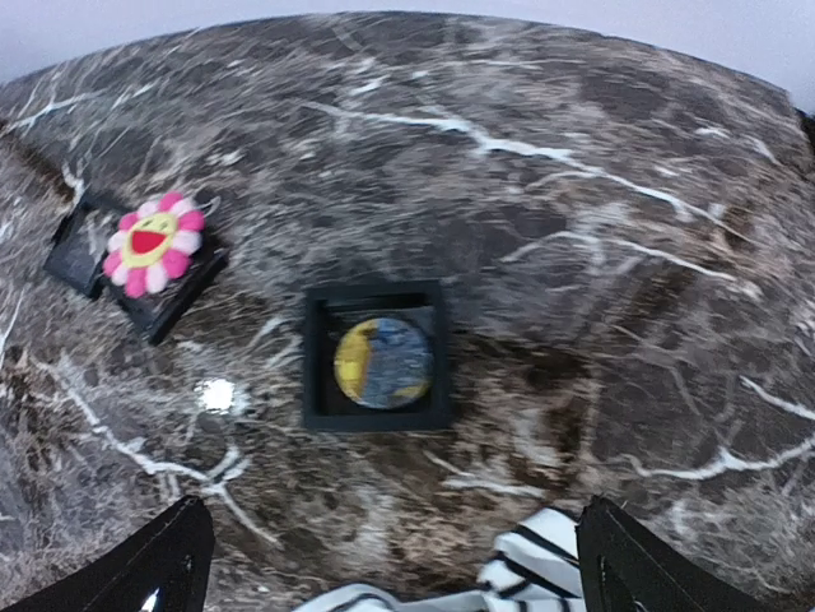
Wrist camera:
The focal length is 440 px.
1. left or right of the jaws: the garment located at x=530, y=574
right
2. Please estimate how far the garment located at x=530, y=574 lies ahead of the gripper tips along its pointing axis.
3.1 cm
